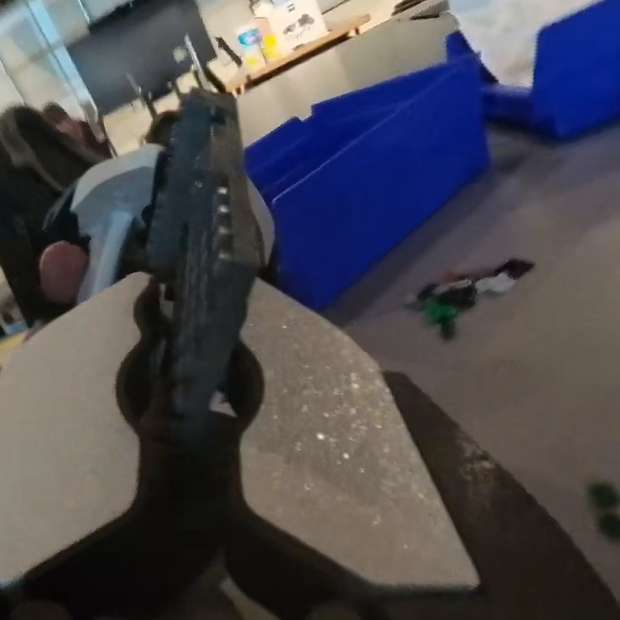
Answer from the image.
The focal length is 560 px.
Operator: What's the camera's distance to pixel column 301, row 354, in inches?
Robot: 4.0 inches
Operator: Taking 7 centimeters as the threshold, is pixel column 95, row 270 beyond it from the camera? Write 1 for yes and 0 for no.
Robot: 1
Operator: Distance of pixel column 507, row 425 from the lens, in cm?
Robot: 28.9 centimeters
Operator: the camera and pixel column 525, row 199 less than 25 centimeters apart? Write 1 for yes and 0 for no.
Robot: 0
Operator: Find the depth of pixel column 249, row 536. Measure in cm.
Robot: 7.0 centimeters
